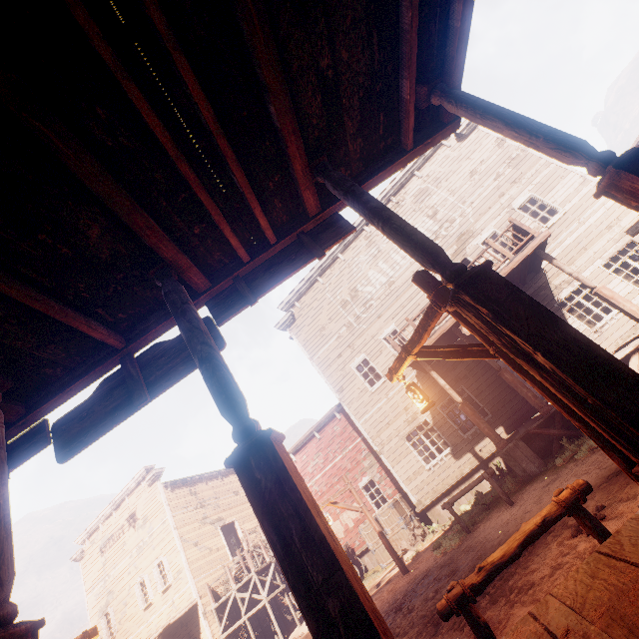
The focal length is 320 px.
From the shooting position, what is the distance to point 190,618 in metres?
18.0

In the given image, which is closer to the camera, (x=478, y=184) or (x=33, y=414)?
(x=33, y=414)

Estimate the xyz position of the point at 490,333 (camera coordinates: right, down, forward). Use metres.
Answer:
(1.24, 0.11, 2.32)

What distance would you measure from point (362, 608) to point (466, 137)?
18.7 m

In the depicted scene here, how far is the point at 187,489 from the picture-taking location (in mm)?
22766

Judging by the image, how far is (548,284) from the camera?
1253 centimetres

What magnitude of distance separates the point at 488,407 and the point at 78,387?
43.4 feet

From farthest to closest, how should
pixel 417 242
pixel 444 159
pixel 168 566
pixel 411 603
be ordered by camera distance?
pixel 168 566 > pixel 444 159 > pixel 411 603 > pixel 417 242

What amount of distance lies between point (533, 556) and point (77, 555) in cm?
3132

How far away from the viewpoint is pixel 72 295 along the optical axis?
9.99 ft

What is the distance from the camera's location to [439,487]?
1273cm

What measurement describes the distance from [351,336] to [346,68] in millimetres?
13551

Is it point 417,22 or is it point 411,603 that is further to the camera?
point 411,603

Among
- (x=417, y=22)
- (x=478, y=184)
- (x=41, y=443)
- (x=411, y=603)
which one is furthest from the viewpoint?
(x=478, y=184)

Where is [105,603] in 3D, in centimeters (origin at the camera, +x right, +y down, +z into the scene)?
(-1438, 1907, 2145)

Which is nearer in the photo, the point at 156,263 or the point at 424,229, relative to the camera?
the point at 156,263

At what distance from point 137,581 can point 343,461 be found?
630 inches

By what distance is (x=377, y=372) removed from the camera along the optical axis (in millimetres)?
15703

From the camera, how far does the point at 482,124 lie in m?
3.29

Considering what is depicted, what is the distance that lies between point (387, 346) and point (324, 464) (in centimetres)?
827

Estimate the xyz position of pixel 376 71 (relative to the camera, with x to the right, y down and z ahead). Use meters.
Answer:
(0.58, -2.52, 3.24)

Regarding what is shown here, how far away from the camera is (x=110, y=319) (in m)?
3.46

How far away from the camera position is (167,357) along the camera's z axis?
3537mm
